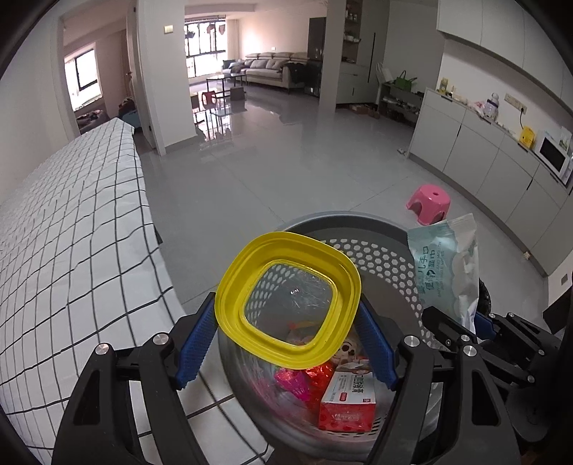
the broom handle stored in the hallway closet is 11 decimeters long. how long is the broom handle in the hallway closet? 11 decimeters
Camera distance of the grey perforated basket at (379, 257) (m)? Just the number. 0.28
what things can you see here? a yellow ring, black gripper arms, a round basket with a red and white box in it, a clear plastic bag, a pink stool, a gridded white surface, white cabinets, a microwave and a sofa.
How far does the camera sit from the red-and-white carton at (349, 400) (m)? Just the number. 0.16
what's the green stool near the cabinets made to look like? the stool there is actually pink, and it just looks like a plain little stool.
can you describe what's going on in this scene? a black two-armed gripper is holding a yellow ring-shaped object above a round perforated basket with a few colorful items inside. to the left is a white surface with a dark grid pattern, and behind it a grey floor leads to a living area with a sofa. white cabinets run along the right side.
